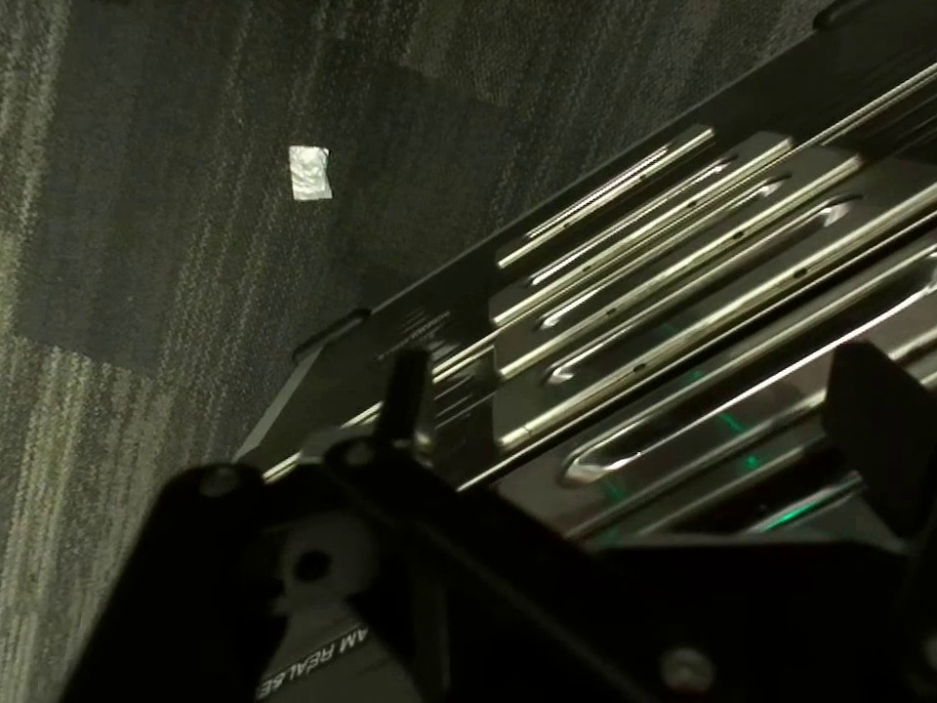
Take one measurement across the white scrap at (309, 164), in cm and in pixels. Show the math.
Physical size ≈ 7.0 cm
Endpoints: (308, 145), (311, 200)
Apparent size = √((311 − 308)² + (200 − 145)²) = 55 px
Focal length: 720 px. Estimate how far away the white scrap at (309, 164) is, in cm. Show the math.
Depth = focal length × physical size / apparent size = 720 × 7.0 / 55 = 91.6 cm
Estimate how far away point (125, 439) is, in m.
1.04
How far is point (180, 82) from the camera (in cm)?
91.2
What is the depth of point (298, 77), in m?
0.91
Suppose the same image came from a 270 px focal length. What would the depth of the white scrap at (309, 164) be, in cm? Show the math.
Depth = focal length × physical size / apparent size = 270 × 7.0 / 55 = 34.4 cm
